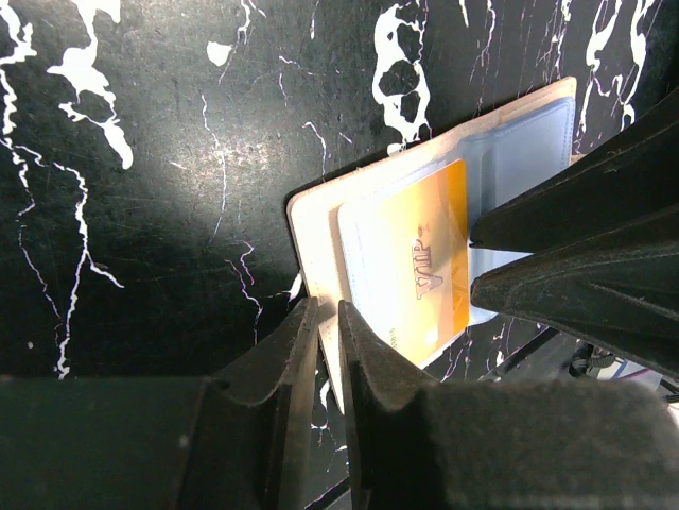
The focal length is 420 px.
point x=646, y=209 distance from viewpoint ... 14.9cm
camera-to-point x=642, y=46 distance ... 22.2cm
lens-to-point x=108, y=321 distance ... 11.1cm
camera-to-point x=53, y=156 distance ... 9.1cm
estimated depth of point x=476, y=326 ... 23.0cm
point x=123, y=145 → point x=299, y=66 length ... 5.2cm
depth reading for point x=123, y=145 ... 9.8cm
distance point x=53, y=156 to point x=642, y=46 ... 28.0cm
